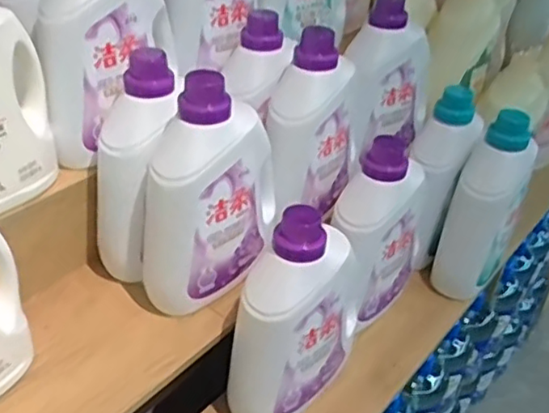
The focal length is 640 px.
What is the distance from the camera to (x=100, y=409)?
0.766 metres

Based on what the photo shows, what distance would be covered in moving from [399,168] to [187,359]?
1.353ft

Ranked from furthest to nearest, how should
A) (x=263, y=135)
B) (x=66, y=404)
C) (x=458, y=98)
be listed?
1. (x=458, y=98)
2. (x=263, y=135)
3. (x=66, y=404)

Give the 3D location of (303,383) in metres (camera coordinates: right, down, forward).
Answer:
(0.040, 0.245, 0.889)

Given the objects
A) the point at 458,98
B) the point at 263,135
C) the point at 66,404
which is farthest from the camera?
the point at 458,98

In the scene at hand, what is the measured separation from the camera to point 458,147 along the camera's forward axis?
1220mm

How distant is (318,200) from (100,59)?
1.309 feet

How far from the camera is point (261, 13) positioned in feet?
3.502

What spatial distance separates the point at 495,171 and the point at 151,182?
570mm

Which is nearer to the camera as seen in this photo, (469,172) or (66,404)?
(66,404)

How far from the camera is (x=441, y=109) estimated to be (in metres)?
1.133

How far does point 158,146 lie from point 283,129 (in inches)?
9.15

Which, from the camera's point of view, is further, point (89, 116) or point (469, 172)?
point (469, 172)

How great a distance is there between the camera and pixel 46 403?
76.9 centimetres

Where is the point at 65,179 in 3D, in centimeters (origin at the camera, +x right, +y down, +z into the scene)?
(-30.4, -3.9, 92.4)

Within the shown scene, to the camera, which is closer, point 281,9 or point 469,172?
point 469,172

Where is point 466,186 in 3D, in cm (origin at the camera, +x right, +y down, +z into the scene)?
(31.9, -3.3, 108.6)

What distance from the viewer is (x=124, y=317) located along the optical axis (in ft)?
2.963

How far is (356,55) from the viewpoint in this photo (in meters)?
1.172

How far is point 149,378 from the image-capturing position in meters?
0.799

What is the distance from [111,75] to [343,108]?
0.360 meters

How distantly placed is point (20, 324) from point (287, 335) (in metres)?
0.337

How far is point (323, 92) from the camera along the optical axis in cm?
98.1
